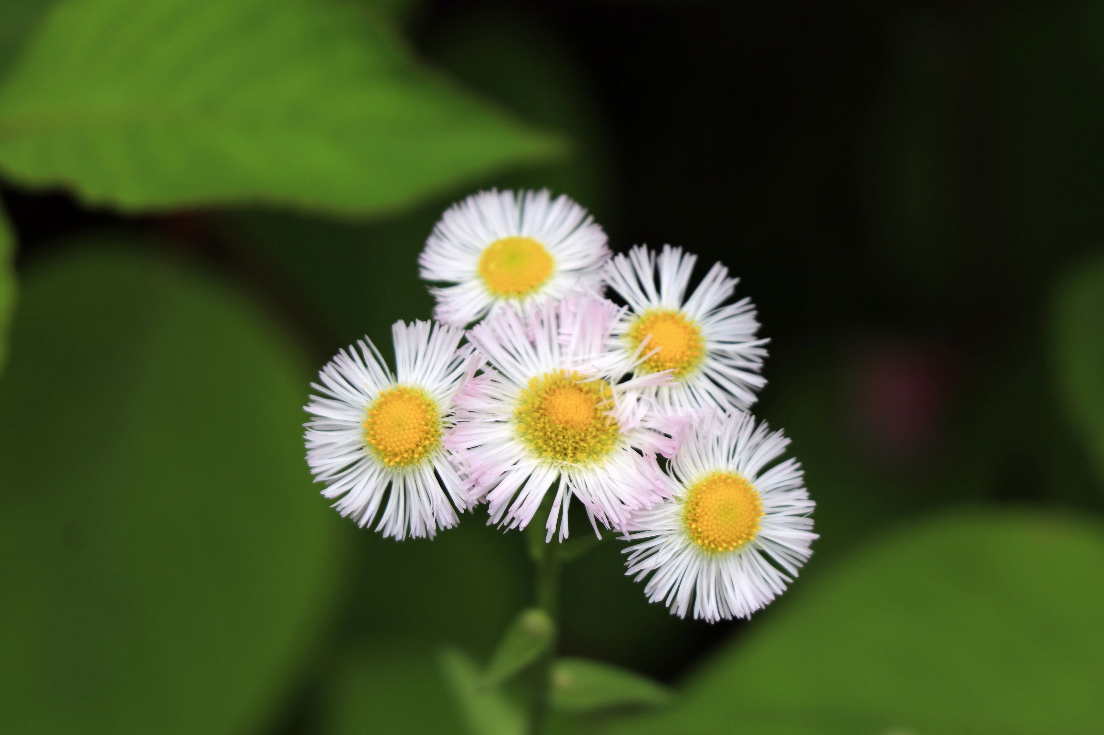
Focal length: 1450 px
From this photo, how wide is the daisy-like bloom at (555, 419)?
=> roughly 0.8 in
How far would I have to move to get from the small green leaf at (601, 687) to the flower disc floret at (567, 417) in a straight line?
=> roughly 1.3 in
How wide must the gripper open to fit around the small green leaf at (601, 687)?
=> roughly 0.2 in
